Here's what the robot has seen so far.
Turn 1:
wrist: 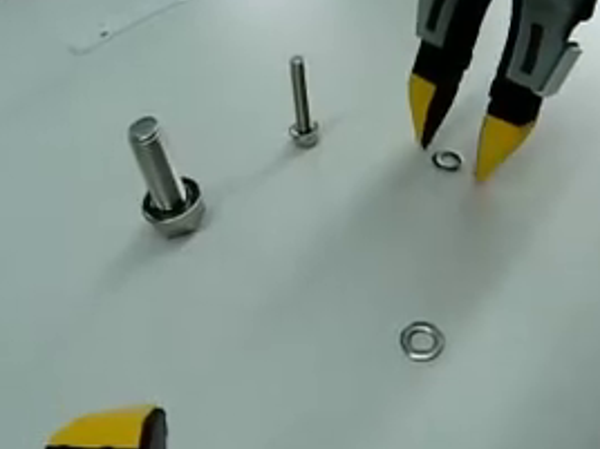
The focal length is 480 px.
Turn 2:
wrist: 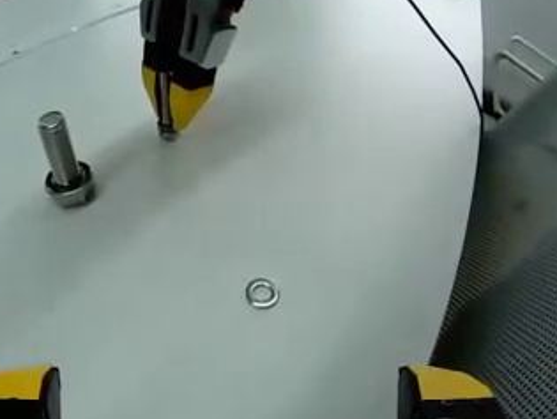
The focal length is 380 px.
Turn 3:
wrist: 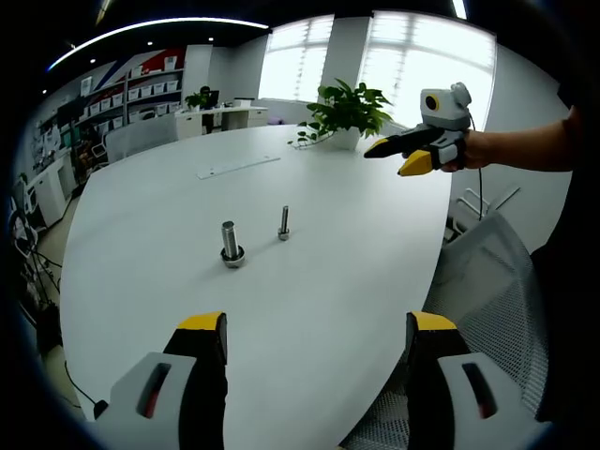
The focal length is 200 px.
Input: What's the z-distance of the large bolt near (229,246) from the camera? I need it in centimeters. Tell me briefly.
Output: 25.1 centimetres or so.
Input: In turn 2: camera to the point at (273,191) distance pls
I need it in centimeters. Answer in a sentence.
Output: Its depth is about 27.5 centimetres.
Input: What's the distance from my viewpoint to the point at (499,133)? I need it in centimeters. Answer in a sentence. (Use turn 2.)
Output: It's about 37.0 centimetres away.
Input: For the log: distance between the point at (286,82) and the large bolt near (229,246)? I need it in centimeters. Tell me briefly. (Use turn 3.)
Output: Around 417.2 centimetres.
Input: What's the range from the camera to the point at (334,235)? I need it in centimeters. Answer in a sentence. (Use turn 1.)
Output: I'd say 25.4 centimetres.
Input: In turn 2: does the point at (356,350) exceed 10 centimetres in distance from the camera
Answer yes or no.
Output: Yes.
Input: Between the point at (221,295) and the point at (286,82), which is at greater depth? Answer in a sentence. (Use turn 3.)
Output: The farther one is the point at (286,82).
